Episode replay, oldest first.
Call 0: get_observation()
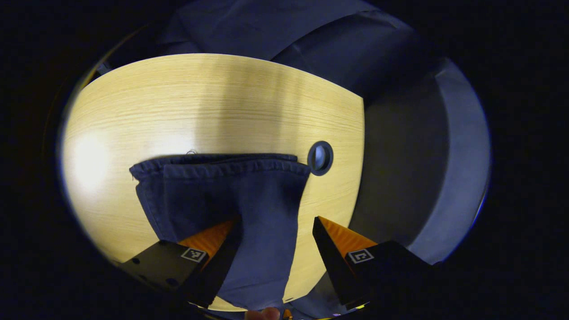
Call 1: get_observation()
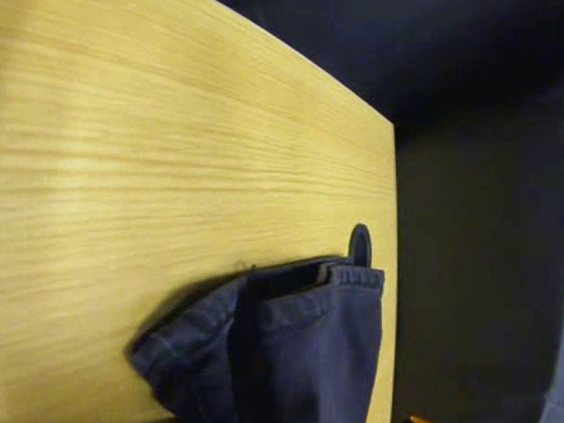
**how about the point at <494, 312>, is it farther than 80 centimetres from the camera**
no

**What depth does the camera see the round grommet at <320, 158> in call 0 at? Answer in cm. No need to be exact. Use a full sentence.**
The depth of the round grommet at <320, 158> in call 0 is 27 centimetres.

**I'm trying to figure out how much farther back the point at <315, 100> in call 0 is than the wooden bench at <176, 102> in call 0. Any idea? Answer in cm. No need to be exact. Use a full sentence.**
The range offset of the point at <315, 100> in call 0 beyond the wooden bench at <176, 102> in call 0 is 11 centimetres.

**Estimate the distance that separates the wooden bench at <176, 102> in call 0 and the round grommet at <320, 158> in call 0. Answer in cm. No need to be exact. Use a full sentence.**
The straight-line distance between the wooden bench at <176, 102> in call 0 and the round grommet at <320, 158> in call 0 is 26 centimetres.

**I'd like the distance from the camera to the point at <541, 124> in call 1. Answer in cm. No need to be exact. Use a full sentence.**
The distance between the lens and the point at <541, 124> in call 1 is 32 centimetres.

